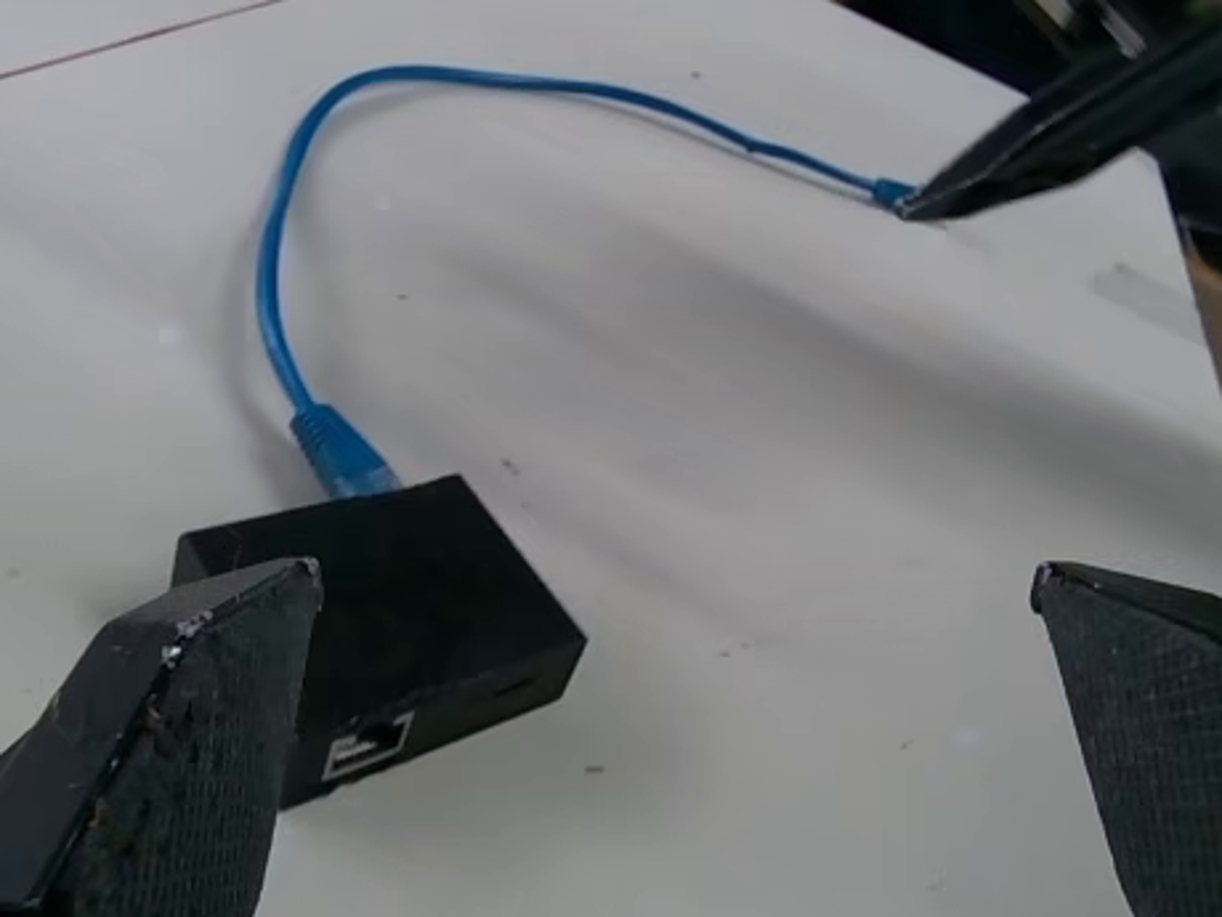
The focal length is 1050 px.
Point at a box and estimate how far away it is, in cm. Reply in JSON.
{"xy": [402, 625], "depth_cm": 16.1}
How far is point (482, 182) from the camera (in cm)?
30.9
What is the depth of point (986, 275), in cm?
39.5
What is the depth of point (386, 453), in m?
0.209
